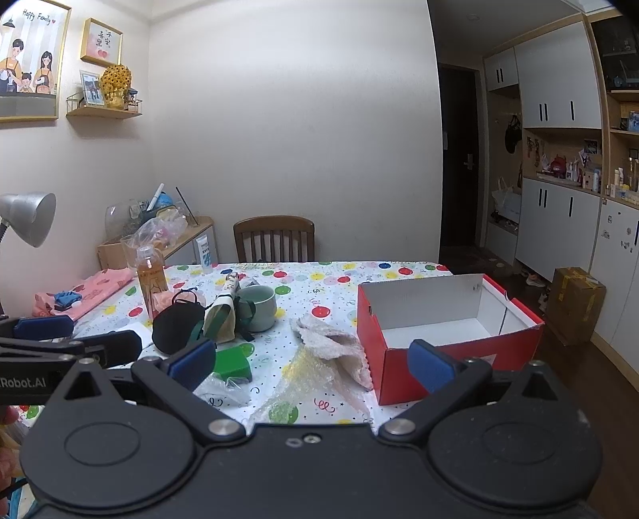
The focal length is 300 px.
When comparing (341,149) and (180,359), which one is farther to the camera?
(341,149)

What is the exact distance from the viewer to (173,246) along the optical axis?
1.15m

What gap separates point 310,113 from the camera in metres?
1.36

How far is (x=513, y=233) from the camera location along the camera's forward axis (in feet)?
7.86

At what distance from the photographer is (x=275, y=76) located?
1283 millimetres

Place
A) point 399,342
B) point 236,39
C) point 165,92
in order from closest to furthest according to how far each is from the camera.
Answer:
point 399,342, point 236,39, point 165,92

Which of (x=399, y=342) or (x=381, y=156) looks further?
(x=381, y=156)

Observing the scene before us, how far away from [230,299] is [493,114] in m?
3.33

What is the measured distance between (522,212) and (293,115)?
2188 millimetres

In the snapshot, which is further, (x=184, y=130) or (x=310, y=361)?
(x=184, y=130)

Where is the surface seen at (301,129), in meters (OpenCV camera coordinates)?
(-0.062, -0.722, 1.390)

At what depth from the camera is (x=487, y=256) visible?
2775mm

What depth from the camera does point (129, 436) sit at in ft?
0.15

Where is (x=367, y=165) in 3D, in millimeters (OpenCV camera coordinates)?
(276, -553, 1451)

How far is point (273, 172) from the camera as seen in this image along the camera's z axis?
1.48 m

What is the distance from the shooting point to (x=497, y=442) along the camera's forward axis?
0.146 ft

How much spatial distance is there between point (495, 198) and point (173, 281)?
3.15m

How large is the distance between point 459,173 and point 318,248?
2218 mm

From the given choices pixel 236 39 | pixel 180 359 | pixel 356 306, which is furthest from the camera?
pixel 236 39

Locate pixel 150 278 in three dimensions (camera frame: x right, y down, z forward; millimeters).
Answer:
(-366, 15, 597)

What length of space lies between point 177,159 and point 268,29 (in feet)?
2.89

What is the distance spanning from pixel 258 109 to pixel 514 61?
2.38 meters

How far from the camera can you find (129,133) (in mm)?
1179
